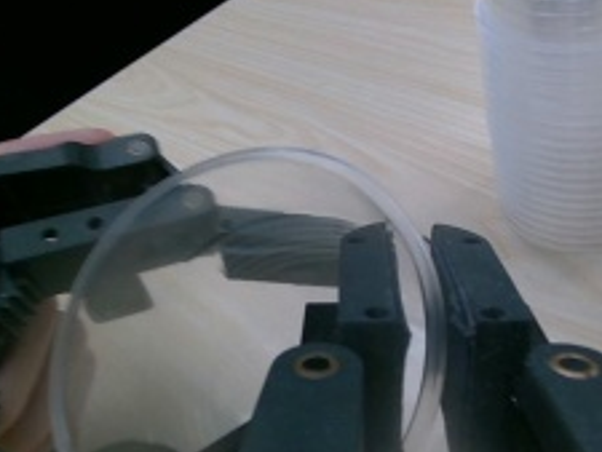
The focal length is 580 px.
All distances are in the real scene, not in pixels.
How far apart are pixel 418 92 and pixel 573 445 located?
0.300 m

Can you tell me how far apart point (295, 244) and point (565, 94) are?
4.19 inches

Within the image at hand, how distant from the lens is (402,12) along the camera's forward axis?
409 millimetres

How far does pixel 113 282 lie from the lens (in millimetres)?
128

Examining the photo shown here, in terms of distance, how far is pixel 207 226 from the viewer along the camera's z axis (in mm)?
129

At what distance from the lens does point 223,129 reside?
0.373 meters

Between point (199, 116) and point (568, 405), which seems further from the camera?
point (199, 116)

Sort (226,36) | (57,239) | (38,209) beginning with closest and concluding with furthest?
(57,239)
(38,209)
(226,36)

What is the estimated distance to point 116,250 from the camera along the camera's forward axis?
0.119 m

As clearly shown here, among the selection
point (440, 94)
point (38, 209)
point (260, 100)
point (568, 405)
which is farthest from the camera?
point (260, 100)

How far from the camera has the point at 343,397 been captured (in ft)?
0.202

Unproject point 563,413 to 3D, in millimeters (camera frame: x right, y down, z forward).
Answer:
(28, 20, 60)

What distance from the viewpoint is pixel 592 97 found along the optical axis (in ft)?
0.574

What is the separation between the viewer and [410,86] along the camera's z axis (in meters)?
0.341

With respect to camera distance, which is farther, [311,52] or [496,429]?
[311,52]

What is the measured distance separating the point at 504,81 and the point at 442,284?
0.127 meters

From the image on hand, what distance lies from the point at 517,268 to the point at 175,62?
0.335 m

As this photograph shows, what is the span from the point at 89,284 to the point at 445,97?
0.252 m

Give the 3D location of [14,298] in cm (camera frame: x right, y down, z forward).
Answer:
(-5.6, 1.4, 12.0)

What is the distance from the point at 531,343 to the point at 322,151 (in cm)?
25.5

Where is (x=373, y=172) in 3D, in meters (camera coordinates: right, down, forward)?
(0.038, -0.027, 0.297)

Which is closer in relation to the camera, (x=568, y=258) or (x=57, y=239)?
(x=57, y=239)

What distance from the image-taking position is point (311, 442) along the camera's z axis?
5.5cm
